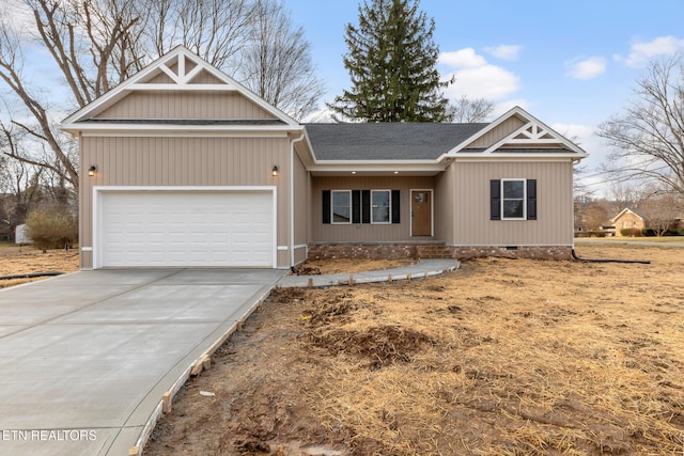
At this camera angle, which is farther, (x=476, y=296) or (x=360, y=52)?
(x=360, y=52)

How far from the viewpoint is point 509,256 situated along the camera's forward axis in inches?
420

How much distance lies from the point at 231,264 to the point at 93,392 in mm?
6312

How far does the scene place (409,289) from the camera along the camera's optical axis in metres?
6.44

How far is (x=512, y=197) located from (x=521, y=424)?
964cm

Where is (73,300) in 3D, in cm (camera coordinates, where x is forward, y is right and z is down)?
(536, -394, 106)

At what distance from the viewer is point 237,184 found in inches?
336

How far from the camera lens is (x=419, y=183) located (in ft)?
42.6

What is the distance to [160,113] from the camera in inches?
342

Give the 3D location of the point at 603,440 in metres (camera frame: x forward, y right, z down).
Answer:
(2.01, 1.44, 1.17)

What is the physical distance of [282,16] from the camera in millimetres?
19641

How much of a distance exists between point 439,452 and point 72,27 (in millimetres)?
19459

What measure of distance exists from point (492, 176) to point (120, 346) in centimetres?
1005

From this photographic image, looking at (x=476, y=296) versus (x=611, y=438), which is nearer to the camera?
(x=611, y=438)

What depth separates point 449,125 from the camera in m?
14.9

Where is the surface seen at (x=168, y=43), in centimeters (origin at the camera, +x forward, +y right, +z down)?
(1717, -815, -868)

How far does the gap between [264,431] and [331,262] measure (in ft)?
29.3

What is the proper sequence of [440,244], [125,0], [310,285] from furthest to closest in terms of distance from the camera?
[125,0] > [440,244] > [310,285]

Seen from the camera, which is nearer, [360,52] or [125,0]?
[125,0]

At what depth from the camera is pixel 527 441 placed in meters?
2.00

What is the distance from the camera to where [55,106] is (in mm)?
15898

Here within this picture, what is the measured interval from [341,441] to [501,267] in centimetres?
833

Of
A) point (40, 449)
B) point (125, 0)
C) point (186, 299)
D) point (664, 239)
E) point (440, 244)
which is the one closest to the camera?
point (40, 449)
